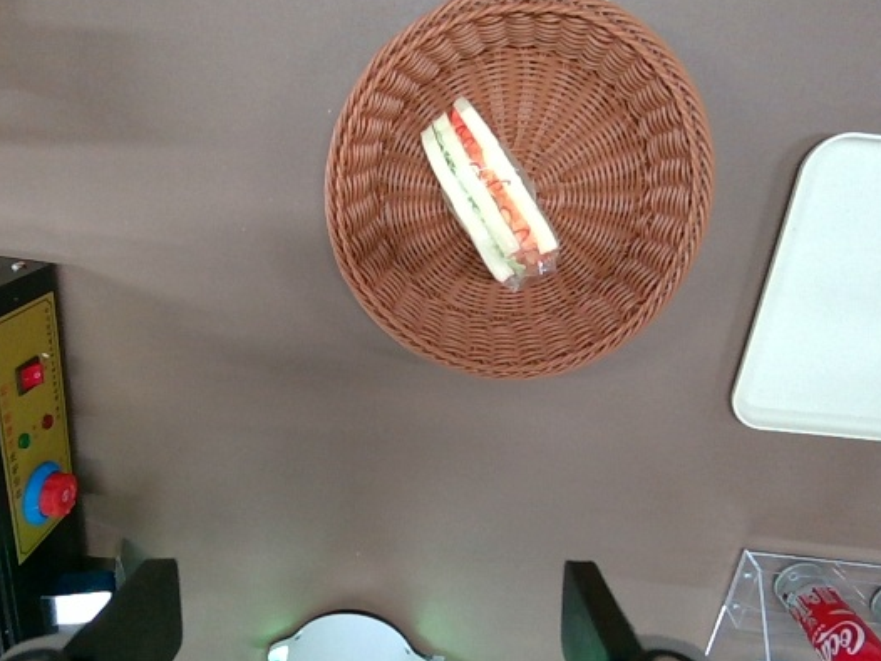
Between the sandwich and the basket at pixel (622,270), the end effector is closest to the sandwich.
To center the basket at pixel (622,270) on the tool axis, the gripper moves 18.1 cm to the right and 6.5 cm up.
